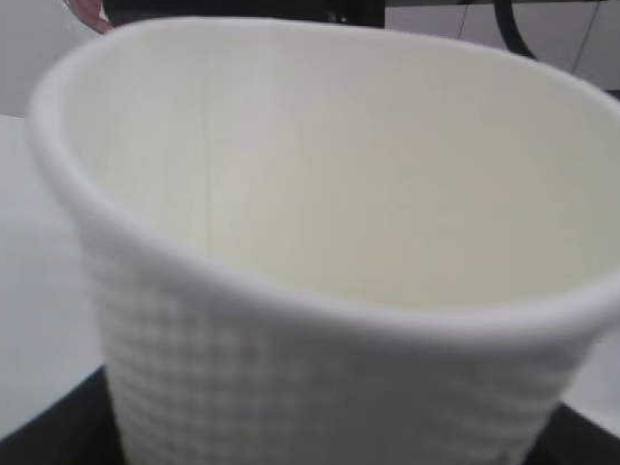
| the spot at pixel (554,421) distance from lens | 7 cm |
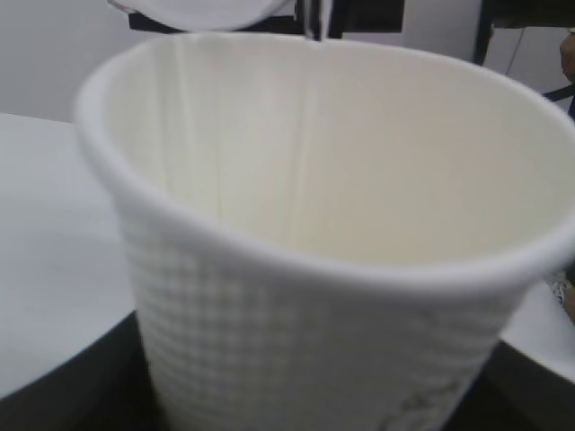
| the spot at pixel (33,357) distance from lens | 23 cm |
